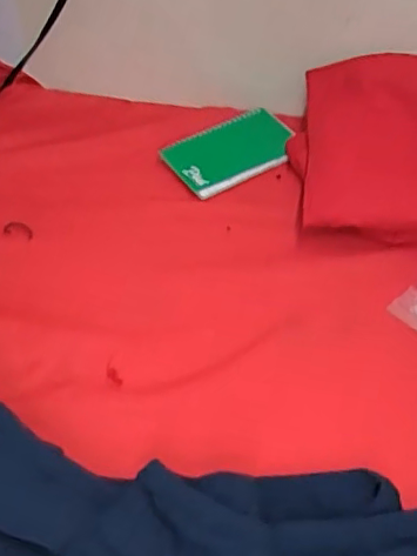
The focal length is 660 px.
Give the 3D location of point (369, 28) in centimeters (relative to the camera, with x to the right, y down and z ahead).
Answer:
(16.7, -25.9, 67.2)

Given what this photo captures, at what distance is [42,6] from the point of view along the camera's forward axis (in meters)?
0.69

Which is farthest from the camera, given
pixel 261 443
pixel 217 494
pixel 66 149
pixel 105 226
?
pixel 66 149

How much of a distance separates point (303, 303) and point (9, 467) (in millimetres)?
264

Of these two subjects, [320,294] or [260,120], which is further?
[260,120]

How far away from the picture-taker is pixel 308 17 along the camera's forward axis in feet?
2.08

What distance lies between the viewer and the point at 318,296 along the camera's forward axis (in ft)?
1.83

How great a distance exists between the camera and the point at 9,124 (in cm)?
73.4

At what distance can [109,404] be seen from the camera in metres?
0.50

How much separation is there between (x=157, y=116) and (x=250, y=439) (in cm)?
39.6

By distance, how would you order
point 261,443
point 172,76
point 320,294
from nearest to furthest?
point 261,443, point 320,294, point 172,76

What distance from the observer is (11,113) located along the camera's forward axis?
0.75 meters

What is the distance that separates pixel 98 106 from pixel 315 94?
0.835 feet

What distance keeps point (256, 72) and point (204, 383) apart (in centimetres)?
38.1

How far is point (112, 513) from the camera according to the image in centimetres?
40.1

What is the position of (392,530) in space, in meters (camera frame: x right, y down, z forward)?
(0.111, 0.151, 0.412)

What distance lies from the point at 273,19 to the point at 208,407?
383mm

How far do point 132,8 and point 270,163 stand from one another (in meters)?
0.24

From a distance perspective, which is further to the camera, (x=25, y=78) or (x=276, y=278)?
(x=25, y=78)

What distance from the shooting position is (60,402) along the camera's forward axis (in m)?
0.51

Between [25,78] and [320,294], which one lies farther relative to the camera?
[25,78]

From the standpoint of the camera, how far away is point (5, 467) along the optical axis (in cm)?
40.9

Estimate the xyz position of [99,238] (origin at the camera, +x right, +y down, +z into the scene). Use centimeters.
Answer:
(-10.2, -3.8, 61.6)
